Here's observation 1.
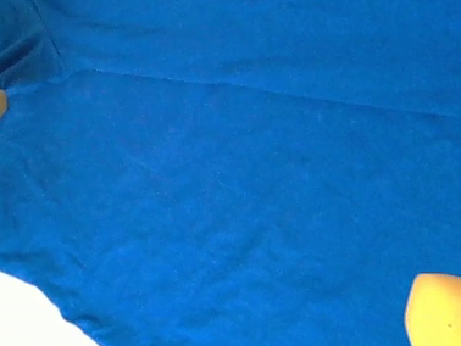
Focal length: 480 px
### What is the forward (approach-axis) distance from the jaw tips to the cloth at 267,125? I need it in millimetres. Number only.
191

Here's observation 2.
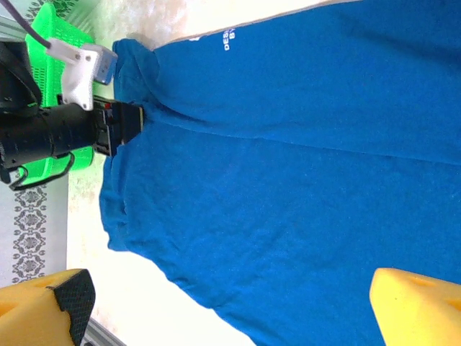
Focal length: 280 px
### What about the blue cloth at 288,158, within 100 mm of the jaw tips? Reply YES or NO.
NO

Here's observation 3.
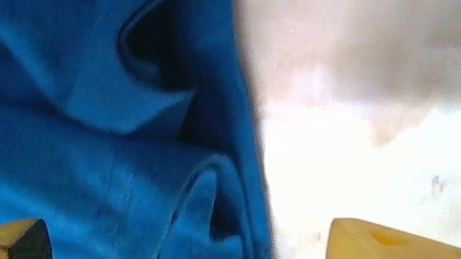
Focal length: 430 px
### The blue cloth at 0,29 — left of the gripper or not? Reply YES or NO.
YES

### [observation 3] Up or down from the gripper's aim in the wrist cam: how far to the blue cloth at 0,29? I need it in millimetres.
30 up

